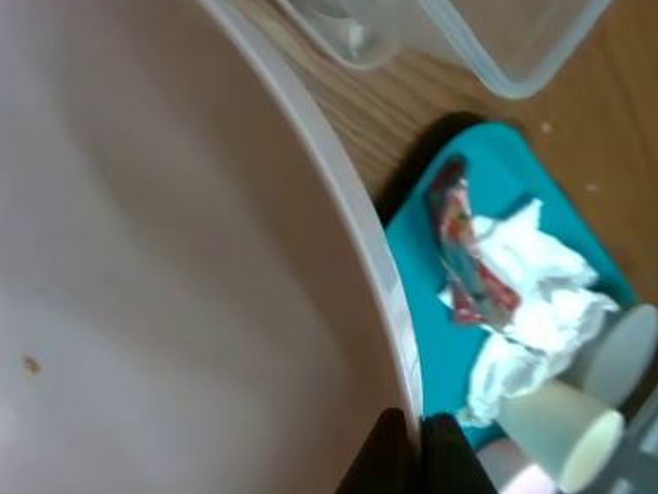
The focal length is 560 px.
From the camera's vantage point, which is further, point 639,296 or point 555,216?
point 639,296

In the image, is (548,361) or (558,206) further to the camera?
(548,361)

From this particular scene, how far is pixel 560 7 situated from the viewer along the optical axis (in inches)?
7.62

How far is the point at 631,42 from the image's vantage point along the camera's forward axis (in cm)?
37.4

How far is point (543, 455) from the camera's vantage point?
426 millimetres

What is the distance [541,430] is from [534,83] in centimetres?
33.1

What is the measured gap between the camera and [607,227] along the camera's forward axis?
459mm

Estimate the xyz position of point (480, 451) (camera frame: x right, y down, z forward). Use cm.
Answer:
(13.4, 18.1, 48.4)

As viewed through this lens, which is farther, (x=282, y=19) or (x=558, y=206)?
(x=558, y=206)

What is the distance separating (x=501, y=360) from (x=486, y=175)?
161mm

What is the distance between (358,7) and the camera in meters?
0.248

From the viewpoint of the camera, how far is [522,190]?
1.210ft

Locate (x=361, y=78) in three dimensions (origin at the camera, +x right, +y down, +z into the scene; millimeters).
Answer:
(16, -82, 272)

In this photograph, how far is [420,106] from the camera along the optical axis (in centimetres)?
29.7

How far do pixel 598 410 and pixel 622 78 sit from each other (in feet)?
0.840

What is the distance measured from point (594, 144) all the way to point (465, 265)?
17.1 centimetres

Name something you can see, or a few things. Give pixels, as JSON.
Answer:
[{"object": "pale pink plate", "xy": [123, 270]}]

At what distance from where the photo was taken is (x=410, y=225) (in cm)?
32.2
